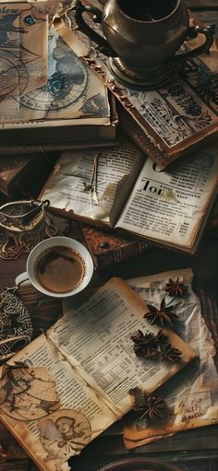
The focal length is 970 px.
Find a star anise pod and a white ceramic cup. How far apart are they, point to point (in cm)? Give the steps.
Star anise pod: pixel (148, 405), depth ~ 114.4 cm
White ceramic cup: pixel (53, 245), depth ~ 119.9 cm
Difference in the image plane ~ 22.0 cm
Depth difference = 119.9 - 114.4 = 5.5 cm
Distance = sqrt(difference in the image plane**2 + depth difference**2) = sqrt(22.0**2 + 5.5**2) = 22.7 cm
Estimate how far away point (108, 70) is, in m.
1.26
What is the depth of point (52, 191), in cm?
123.2
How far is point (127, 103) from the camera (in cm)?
123.3
